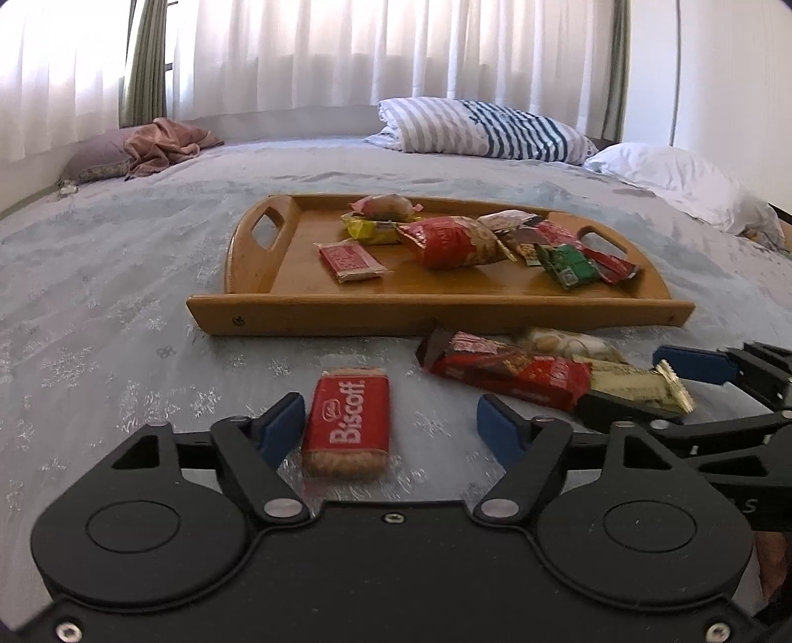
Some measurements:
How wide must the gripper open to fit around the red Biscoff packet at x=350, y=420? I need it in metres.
0.035
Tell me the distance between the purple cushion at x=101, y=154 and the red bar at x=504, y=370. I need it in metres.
1.300
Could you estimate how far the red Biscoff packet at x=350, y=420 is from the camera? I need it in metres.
0.150
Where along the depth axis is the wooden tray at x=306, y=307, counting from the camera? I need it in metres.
0.202
